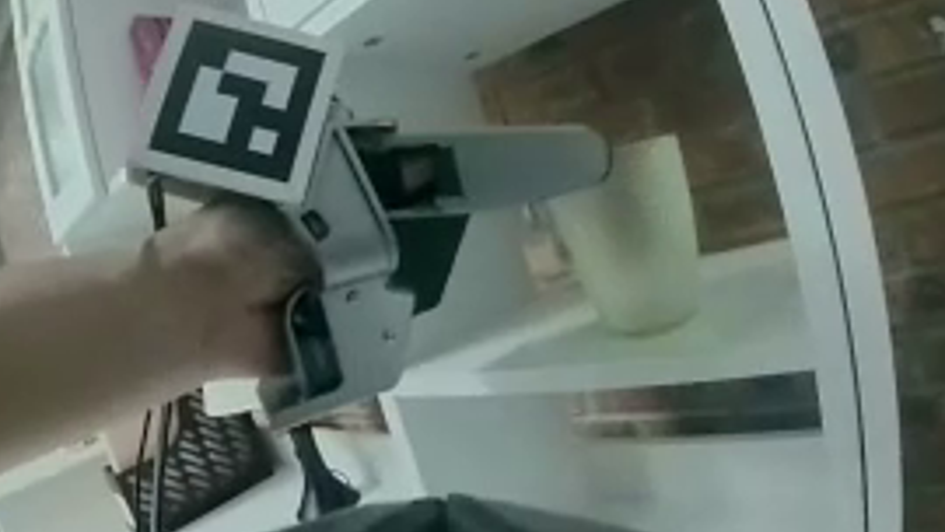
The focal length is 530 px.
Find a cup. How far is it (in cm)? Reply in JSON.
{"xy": [631, 229], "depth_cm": 25.9}
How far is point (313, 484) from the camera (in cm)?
69.9
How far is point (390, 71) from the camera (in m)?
0.418
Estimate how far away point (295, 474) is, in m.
0.854
